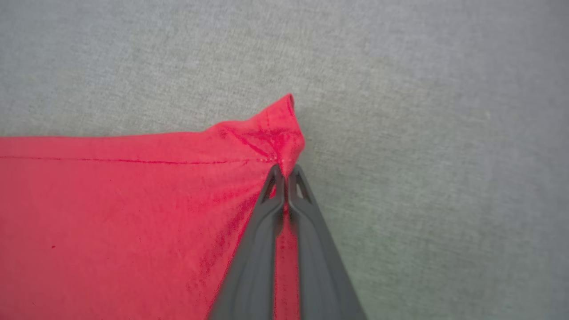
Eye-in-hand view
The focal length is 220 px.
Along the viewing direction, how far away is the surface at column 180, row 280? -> ~4.4 inches
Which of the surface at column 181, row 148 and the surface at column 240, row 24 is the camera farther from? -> The surface at column 240, row 24
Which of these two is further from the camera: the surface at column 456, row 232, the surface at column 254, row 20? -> The surface at column 254, row 20
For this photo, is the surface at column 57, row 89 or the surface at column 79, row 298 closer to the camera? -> The surface at column 79, row 298
